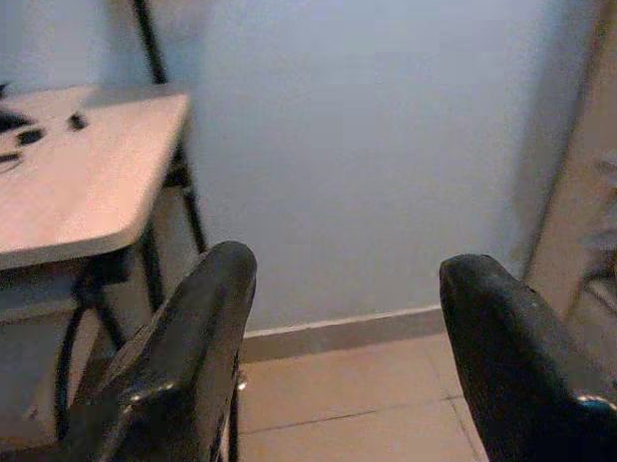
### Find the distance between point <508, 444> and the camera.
approximately 68 millimetres

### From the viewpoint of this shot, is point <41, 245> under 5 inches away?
no

